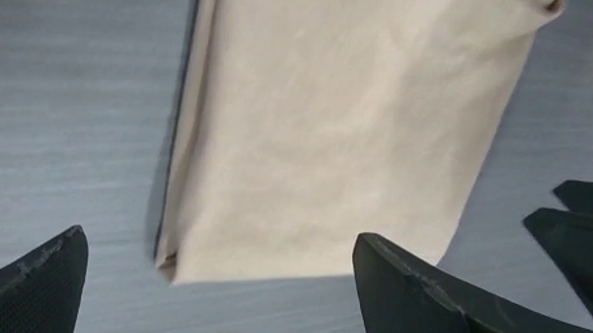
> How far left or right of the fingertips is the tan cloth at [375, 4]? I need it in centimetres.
Close to 7.4 cm right.
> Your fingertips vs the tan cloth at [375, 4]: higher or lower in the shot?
The fingertips are lower in the shot.
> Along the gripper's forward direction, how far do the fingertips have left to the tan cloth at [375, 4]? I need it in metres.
0.145 m from the fingertips.
